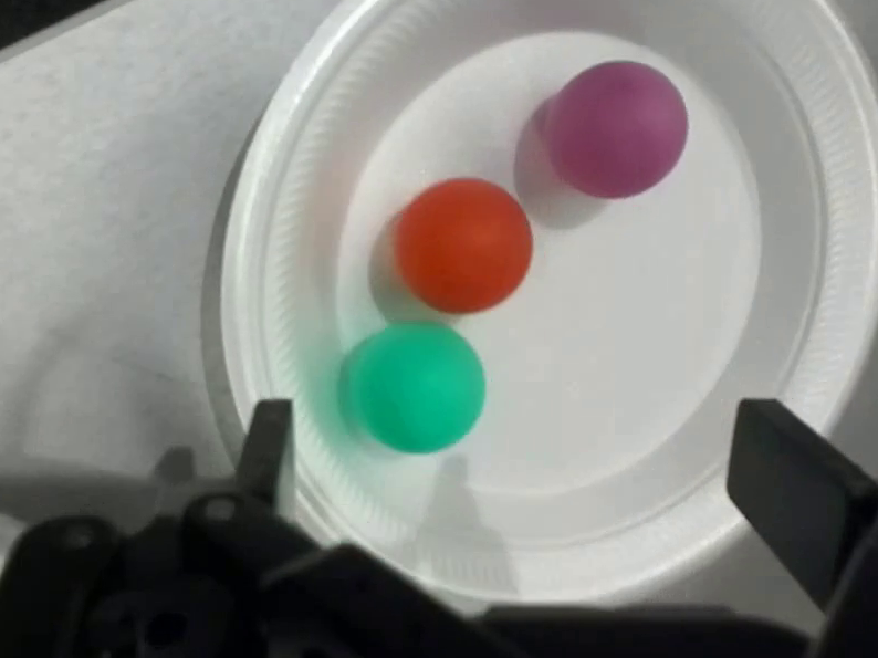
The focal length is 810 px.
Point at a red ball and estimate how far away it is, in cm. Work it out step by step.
Position in the image: (463, 246)
Endpoints: (407, 289), (518, 203)
Apparent size = √((518 - 407)² + (289 - 203)²) = 140 px
True size ≈ 4.0 cm
Depth = focal length · true size / apparent size = 810 · 4.0 / 140 = 23.1 cm
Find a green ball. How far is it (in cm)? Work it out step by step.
Position in the image: (417, 387)
Endpoints: (411, 322), (411, 453)
Apparent size = 453 - 322 = 131 px
True size ≈ 3.8 cm
Depth = focal length · true size / apparent size = 810 · 3.8 / 131 = 23.5 cm
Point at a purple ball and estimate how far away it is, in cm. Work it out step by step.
Position in the image: (618, 129)
Endpoints: (571, 79), (658, 182)
Apparent size = √((658 - 571)² + (182 - 79)²) = 135 px
True size ≈ 3.8 cm
Depth = focal length · true size / apparent size = 810 · 3.8 / 135 = 22.8 cm
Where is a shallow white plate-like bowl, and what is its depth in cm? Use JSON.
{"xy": [845, 198], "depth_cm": 26.1}
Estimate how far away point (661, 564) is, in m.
0.277
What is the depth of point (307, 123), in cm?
21.8
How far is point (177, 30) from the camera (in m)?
0.222
